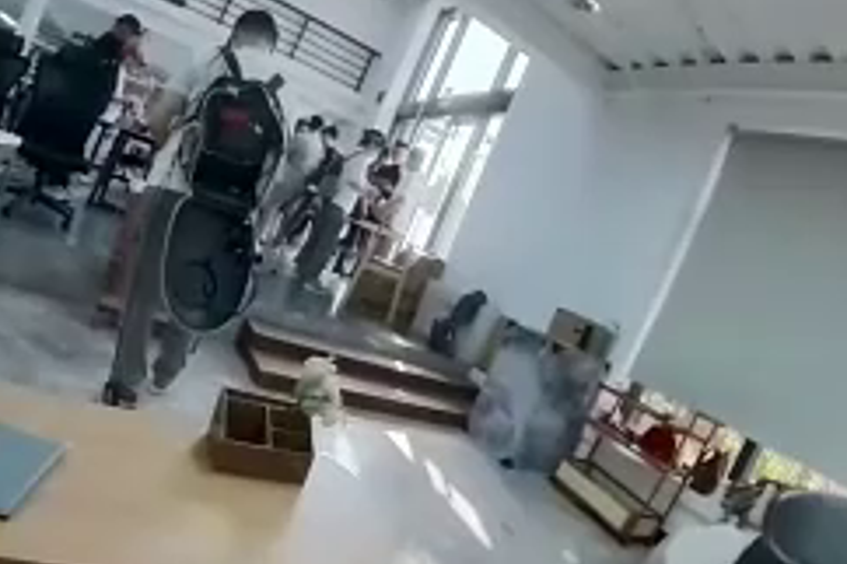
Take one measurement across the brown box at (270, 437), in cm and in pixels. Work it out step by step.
Actual span ≈ 21.4 cm
Endpoints: (212, 426), (312, 446)
Span in the image = √((312 - 212)² + (446 - 426)²) = 102 px
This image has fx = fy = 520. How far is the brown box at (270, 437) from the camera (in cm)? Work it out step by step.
Depth = focal length × actual span / span in the image = 520 × 21.4 / 102 = 109.1 cm
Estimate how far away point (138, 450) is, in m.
0.87
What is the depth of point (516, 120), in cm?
457.2
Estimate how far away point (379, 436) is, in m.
2.67
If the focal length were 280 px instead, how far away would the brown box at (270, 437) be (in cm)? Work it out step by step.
Depth = focal length × actual span / span in the image = 280 × 21.4 / 102 = 58.7 cm
